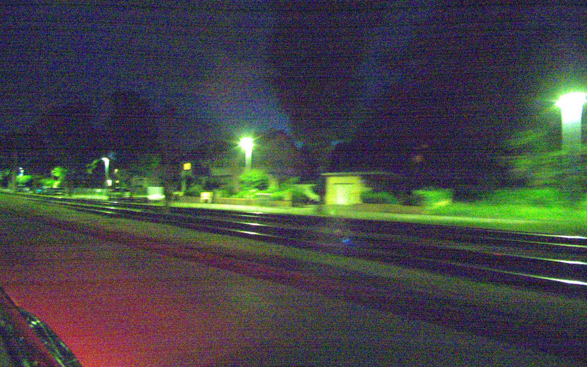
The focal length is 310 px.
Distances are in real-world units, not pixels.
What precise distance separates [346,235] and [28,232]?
38.9 ft

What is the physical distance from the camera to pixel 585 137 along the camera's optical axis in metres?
17.6

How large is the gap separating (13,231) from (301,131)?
41.7 feet

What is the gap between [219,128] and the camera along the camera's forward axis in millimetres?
18510

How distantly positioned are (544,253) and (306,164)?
4133 cm

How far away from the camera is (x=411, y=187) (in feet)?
117

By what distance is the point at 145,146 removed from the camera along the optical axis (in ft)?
103

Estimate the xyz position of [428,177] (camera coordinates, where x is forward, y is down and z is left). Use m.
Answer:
(31.74, -0.53, -14.50)

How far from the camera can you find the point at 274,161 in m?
43.2

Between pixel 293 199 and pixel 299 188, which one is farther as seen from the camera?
pixel 299 188

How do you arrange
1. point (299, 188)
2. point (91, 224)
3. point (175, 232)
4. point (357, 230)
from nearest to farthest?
point (175, 232)
point (357, 230)
point (91, 224)
point (299, 188)

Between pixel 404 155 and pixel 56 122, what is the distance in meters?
46.6

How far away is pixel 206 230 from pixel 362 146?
42.0 meters

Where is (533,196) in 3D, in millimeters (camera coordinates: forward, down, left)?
(19687, 901, -15758)

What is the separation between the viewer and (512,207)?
2056 centimetres

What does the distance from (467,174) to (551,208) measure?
13.5 meters

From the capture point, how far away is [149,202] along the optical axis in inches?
1187

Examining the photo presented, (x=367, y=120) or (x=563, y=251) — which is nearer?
(x=563, y=251)

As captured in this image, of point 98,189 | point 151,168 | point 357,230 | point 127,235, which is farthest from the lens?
point 98,189

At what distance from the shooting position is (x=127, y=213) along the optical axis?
21399 mm

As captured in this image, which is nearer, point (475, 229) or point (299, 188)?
point (475, 229)

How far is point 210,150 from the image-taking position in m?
50.1

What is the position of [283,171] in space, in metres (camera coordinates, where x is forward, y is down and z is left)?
(42.40, -1.50, 0.78)
